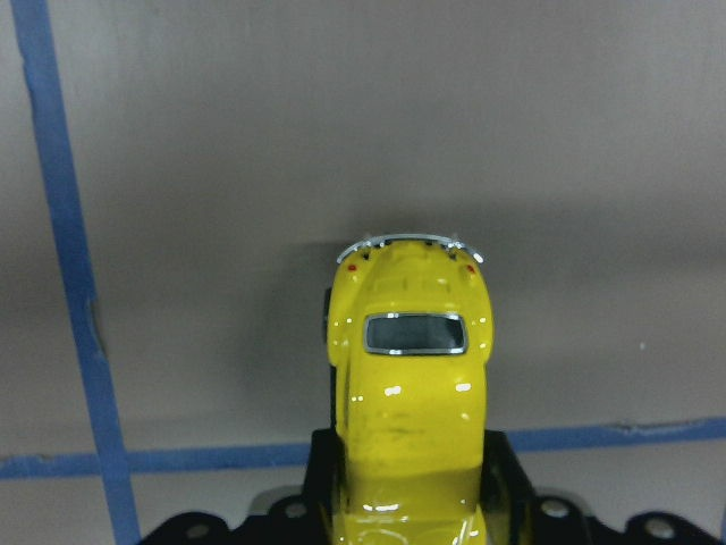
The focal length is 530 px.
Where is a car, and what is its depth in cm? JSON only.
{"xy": [413, 363], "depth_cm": 13.1}
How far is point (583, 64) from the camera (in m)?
0.163
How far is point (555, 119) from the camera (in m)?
0.167
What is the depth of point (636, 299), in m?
0.185
